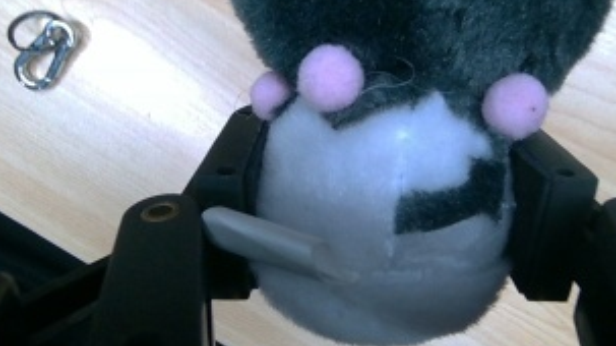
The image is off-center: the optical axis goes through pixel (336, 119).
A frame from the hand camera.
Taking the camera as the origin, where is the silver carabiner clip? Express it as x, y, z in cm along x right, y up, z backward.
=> -16.5, 4.4, -25.7
